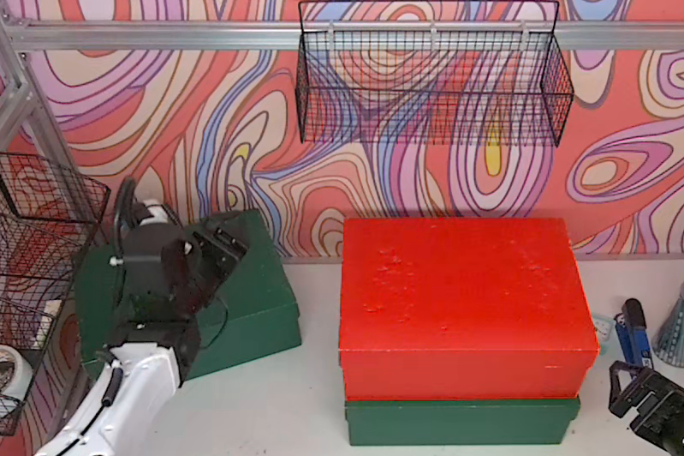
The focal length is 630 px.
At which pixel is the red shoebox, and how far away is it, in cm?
(427, 310), 86.9 cm
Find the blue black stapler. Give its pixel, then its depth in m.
(631, 328), 1.076 m
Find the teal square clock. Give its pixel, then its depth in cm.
(606, 337), 107.9 cm
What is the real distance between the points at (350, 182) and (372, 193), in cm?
4.7
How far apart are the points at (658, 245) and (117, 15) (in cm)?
104.4
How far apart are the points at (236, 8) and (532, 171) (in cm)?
56.0
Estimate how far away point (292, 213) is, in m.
1.185
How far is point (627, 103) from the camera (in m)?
1.021
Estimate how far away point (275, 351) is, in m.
1.092
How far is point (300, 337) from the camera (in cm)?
109.4
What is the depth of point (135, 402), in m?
0.555
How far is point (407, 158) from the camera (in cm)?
110.1
